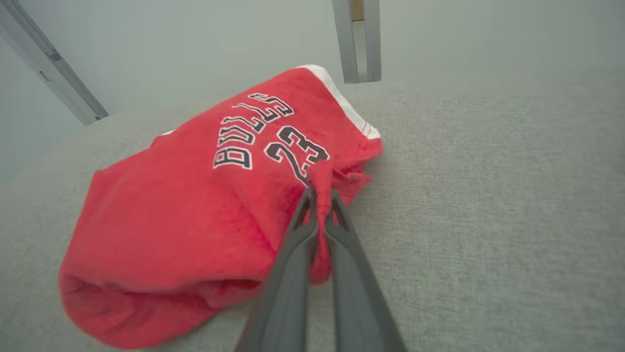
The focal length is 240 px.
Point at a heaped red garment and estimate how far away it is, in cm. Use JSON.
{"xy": [189, 208], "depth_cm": 10.8}
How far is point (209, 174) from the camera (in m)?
0.12
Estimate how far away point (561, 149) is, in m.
0.16
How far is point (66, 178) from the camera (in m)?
0.31
